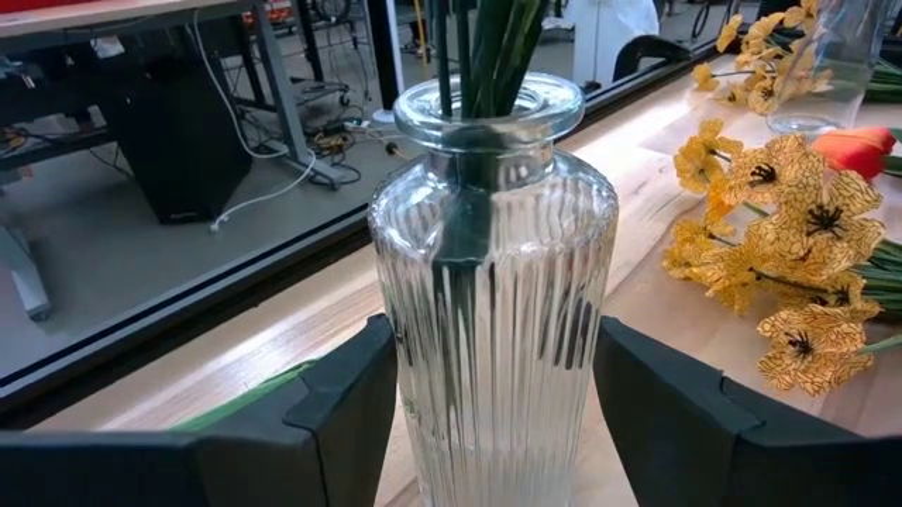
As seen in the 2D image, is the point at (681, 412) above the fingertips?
No.

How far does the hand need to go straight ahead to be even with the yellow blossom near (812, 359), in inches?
Approx. 1.5 inches.

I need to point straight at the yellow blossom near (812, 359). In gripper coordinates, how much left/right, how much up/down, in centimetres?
Go 11.2 centimetres right and 3.0 centimetres down.

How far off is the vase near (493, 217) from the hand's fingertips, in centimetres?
Around 4.0 centimetres, I'd say.

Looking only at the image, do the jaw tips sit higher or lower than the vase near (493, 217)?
The jaw tips are lower in the image.

